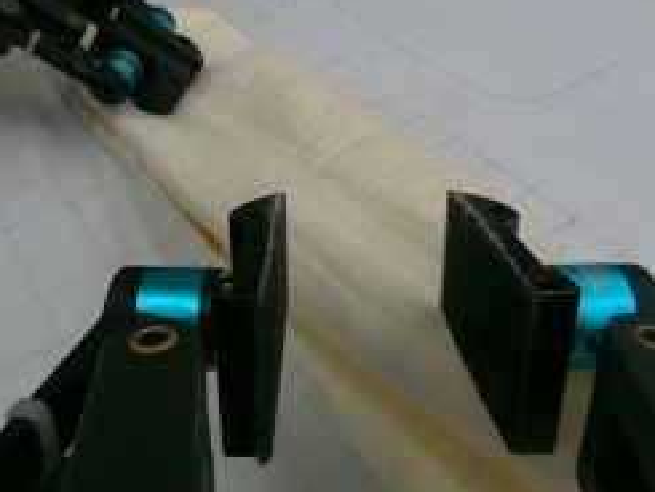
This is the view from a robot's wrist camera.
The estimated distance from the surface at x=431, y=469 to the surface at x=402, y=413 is 18 mm.
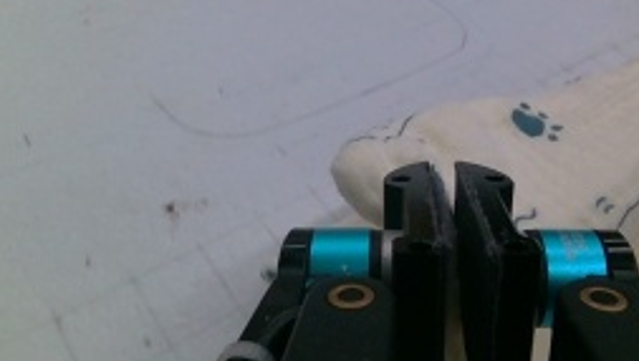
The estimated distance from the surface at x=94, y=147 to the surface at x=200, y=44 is 68 mm.
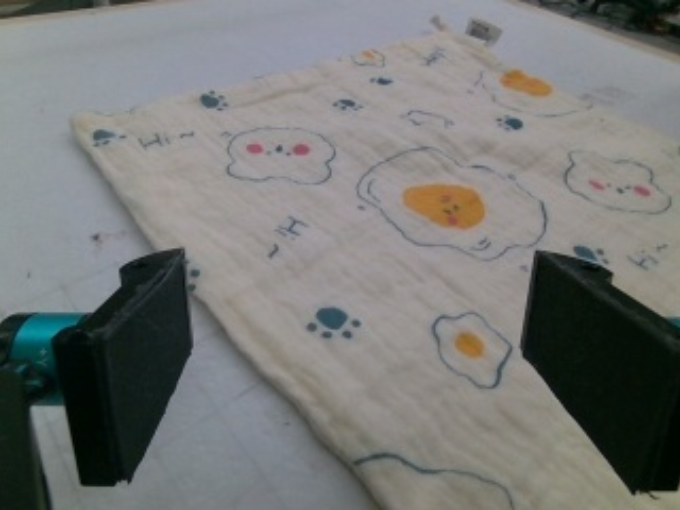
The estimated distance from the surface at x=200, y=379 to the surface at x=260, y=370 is 18 mm.
